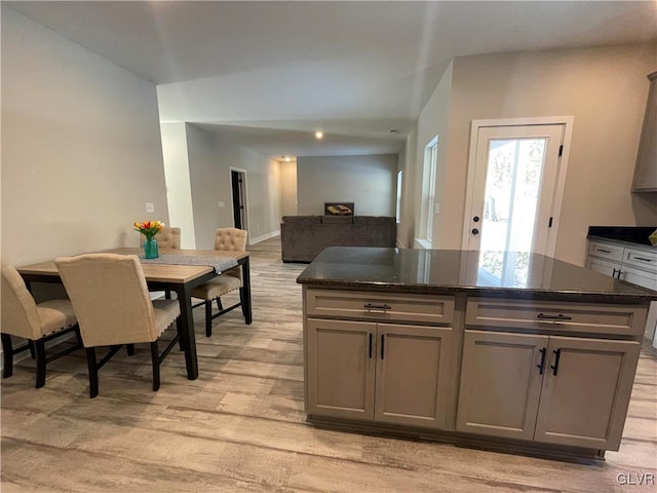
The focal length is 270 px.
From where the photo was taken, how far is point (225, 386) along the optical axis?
75.9 inches

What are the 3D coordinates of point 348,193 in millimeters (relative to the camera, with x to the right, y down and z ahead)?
(651, -1720, 8930)

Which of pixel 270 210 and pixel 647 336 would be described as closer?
pixel 647 336

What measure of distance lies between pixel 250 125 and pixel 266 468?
5.18 metres

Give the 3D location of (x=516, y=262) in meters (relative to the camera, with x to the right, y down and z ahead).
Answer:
(1.16, 0.10, 1.69)

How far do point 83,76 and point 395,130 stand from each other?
483cm

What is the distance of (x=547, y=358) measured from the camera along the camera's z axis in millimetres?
1266

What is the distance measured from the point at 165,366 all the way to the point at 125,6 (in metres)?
2.73

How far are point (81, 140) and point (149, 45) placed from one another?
109 cm

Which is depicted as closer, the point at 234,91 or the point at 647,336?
the point at 647,336

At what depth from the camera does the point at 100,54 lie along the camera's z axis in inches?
107

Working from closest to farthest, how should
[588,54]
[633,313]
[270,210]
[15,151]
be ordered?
[633,313] < [15,151] < [588,54] < [270,210]

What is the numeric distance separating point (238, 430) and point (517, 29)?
3574 mm

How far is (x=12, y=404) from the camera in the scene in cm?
174

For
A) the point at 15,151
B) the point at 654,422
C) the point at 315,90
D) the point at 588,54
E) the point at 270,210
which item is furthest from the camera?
the point at 270,210

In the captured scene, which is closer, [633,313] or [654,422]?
[633,313]

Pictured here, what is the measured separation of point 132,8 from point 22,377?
2840mm

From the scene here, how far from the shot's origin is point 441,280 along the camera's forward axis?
1.33 m

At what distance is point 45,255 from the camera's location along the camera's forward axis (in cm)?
234

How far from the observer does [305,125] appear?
5.18m

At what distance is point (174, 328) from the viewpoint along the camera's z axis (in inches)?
114

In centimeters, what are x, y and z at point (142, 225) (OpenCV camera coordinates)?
(-160, -18, 236)

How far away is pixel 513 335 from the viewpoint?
128 cm
